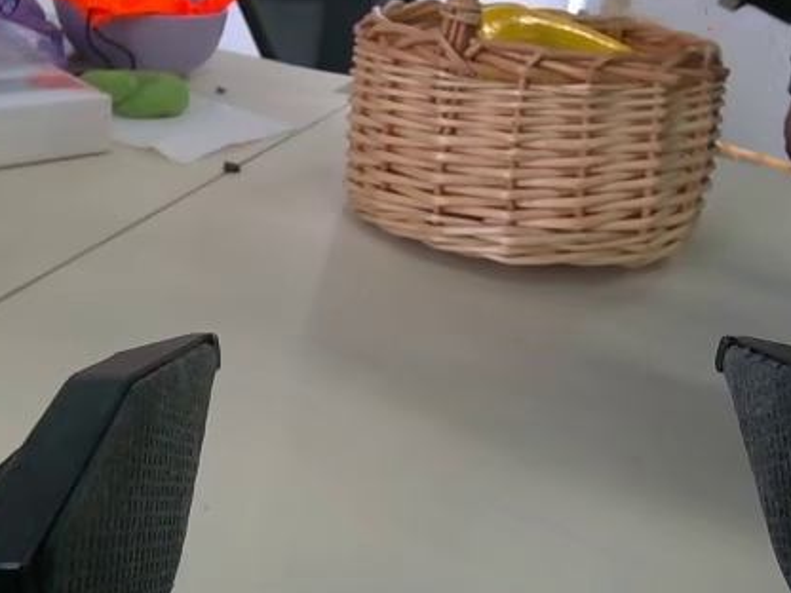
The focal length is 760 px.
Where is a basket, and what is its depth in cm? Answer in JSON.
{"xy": [529, 132], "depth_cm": 33.0}
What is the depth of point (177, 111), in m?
0.529
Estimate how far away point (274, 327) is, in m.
0.298
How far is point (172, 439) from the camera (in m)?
0.084
